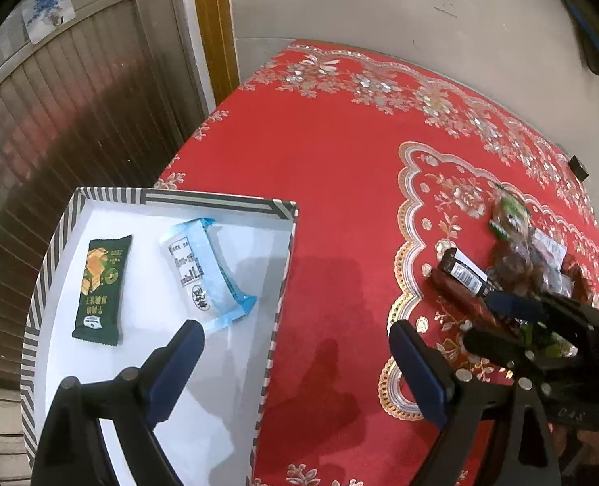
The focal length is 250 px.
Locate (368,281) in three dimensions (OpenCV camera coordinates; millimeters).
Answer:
(50, 28, 173)

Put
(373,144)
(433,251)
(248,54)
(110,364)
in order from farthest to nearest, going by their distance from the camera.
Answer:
1. (248,54)
2. (373,144)
3. (433,251)
4. (110,364)

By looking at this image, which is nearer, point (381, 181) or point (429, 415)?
point (429, 415)

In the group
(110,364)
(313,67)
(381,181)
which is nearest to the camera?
(110,364)

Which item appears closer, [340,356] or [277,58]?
[340,356]

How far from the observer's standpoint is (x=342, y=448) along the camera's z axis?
0.392 feet

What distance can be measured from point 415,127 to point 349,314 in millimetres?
249

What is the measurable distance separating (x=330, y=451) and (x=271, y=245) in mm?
151

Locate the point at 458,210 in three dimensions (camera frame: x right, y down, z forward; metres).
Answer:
(0.158, -0.033, 0.209)

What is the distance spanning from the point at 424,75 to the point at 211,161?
1.431 ft

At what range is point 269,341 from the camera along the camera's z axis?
14.8 cm

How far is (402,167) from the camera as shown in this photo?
22.8 centimetres

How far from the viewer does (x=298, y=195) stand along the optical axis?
0.204 meters

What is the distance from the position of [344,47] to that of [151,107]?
0.403 metres

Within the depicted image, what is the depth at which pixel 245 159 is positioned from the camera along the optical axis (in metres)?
0.222

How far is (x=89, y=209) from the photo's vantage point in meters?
0.179

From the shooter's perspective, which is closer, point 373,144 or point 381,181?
point 381,181

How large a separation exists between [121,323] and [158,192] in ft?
0.337

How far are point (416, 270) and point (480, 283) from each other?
2.59 inches

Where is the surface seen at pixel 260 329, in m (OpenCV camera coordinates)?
(-0.025, 0.055, 0.151)

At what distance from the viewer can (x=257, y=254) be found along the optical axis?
173 millimetres

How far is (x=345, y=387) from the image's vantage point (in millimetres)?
140

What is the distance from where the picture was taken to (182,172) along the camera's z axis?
21.2cm
